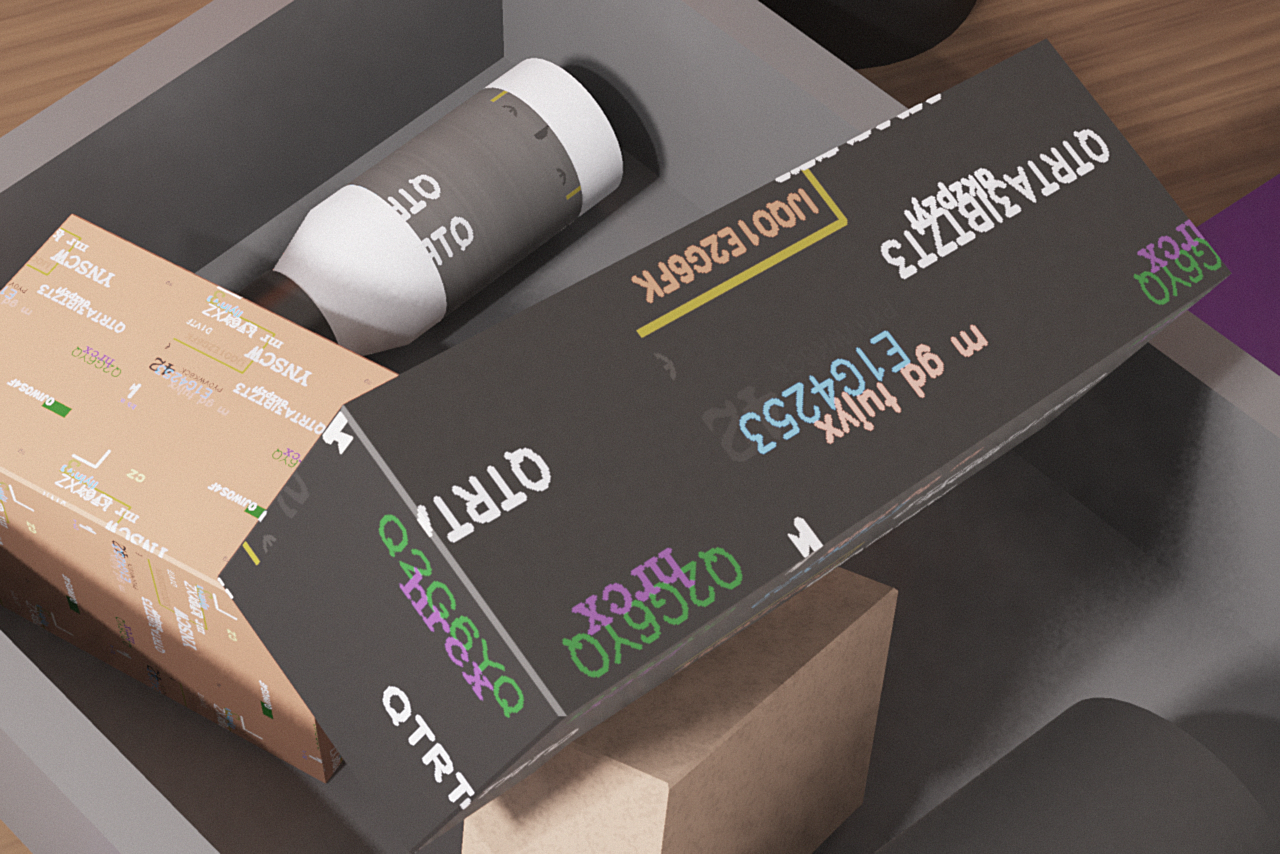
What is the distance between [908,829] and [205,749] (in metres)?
0.17

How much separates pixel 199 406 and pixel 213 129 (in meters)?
0.11

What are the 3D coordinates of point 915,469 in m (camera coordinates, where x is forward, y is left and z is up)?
(0.478, -0.052, -0.008)

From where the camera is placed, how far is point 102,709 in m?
0.60

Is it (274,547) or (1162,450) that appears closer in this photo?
(274,547)

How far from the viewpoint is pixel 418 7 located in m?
0.68

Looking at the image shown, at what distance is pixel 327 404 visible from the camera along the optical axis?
1.848 ft

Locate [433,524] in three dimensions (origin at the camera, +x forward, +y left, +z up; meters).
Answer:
(0.426, 0.035, -0.016)

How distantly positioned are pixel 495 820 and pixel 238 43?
0.22m

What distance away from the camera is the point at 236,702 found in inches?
22.83

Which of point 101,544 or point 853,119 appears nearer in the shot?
point 101,544

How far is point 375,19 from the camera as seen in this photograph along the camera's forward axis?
0.66 metres

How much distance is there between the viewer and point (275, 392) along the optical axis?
565 mm

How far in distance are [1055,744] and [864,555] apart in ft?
0.38

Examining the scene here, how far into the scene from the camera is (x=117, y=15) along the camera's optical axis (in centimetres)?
73.3

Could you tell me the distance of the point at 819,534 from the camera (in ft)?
1.51
